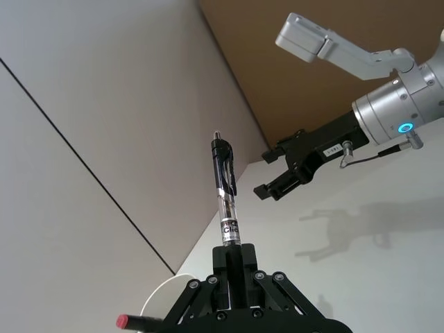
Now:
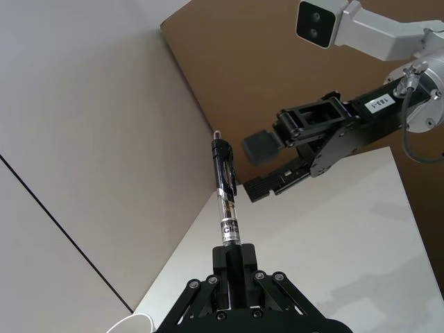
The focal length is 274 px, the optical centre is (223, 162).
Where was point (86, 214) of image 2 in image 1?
[131, 183]
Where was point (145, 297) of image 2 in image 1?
[186, 261]
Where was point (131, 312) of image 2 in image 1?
[173, 274]
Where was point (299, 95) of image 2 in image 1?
hidden
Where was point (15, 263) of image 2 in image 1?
[74, 224]
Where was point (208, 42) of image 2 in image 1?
[245, 10]
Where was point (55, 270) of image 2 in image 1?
[107, 232]
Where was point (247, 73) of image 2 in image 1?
hidden
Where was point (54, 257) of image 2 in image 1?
[105, 220]
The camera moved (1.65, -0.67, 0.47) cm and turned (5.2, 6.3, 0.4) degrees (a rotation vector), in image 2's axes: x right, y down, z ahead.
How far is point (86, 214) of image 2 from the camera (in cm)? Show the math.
In image 1: (131, 183)
Lens distortion: small
Corrected for the turn = (131, 183) rotated by (-5.2, -6.3, -0.4) degrees = (95, 211)
Shift in x = 95 - 86 = 9 px, too small to triangulate
Estimated depth: about 50.3 cm
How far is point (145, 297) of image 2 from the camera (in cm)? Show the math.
In image 1: (186, 261)
Lens distortion: small
Corrected for the turn = (186, 261) rotated by (-5.2, -6.3, -0.4) degrees = (153, 293)
Shift in x = 153 - 145 = 8 px, too small to triangulate
Estimated depth: about 55.4 cm
